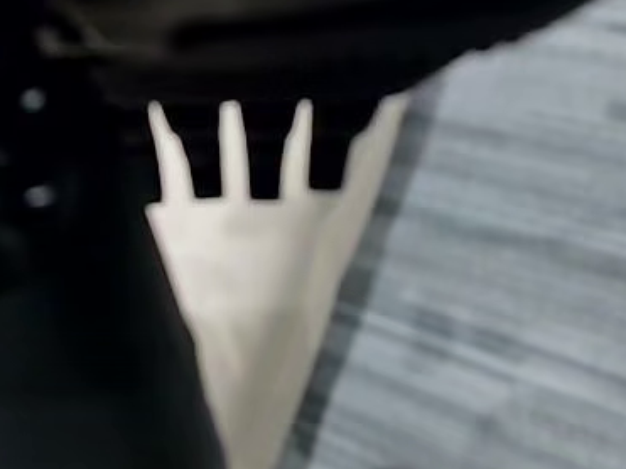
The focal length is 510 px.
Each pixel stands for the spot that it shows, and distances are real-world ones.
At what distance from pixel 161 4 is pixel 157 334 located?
48mm

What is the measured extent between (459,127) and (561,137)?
0.469 ft

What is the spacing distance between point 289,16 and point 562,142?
2.751 feet

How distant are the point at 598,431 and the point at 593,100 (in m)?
0.471

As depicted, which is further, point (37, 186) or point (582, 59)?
point (582, 59)

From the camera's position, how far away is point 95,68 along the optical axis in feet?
0.202

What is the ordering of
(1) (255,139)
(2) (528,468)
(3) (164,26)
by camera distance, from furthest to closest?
1. (2) (528,468)
2. (1) (255,139)
3. (3) (164,26)

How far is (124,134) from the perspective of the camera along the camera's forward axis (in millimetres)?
71

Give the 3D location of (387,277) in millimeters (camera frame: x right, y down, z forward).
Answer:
(105, 61, 757)

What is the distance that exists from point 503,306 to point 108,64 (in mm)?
736

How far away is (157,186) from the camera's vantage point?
0.112 m

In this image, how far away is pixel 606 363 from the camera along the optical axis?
698mm

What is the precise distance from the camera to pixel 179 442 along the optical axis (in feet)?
0.278

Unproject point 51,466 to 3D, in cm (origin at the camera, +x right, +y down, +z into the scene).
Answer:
(-3.8, 3.4, 7.3)

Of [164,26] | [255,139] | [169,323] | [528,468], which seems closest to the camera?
[164,26]

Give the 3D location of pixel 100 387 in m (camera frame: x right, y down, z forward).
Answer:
(-0.030, 0.021, 0.070)

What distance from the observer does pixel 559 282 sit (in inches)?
28.97

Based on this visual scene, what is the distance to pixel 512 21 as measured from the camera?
0.200 ft

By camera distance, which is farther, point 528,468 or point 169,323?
point 528,468

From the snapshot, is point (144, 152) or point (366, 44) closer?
point (366, 44)

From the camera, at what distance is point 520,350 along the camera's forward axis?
2.335 feet

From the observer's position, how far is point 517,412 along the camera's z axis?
27.08 inches

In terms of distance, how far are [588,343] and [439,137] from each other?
347mm
